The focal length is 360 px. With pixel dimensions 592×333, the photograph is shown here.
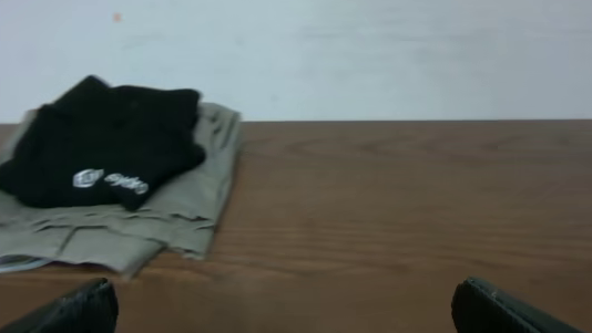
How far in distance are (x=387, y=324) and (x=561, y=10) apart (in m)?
0.59

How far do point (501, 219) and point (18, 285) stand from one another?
0.48 m

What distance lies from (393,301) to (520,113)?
53.4cm

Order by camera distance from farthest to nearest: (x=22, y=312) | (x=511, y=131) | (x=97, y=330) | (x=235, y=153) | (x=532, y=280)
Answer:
1. (x=511, y=131)
2. (x=235, y=153)
3. (x=532, y=280)
4. (x=22, y=312)
5. (x=97, y=330)

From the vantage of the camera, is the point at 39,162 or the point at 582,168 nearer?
the point at 39,162

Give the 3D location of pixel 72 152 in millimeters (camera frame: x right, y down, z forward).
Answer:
(-235, -15, 371)

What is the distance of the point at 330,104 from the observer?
0.62 m

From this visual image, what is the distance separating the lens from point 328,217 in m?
0.40

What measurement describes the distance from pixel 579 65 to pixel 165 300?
0.74 metres

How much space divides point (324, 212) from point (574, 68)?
55.3 cm

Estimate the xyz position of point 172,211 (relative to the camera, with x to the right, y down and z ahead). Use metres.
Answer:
(-0.121, 0.044, 0.349)

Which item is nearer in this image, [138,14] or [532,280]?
[532,280]

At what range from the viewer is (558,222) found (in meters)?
0.40

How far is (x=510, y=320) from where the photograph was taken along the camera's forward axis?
0.243 ft

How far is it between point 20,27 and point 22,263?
0.40 metres

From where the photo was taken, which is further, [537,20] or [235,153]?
[537,20]

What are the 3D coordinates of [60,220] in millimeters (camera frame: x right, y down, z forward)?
(-208, 48, 311)

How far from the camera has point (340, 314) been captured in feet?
0.94

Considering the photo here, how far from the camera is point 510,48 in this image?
603 mm

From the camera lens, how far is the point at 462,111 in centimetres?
65.2

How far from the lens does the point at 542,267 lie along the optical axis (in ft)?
1.13

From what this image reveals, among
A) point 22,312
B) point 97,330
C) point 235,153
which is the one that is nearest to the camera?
point 97,330

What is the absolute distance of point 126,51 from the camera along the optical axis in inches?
21.55
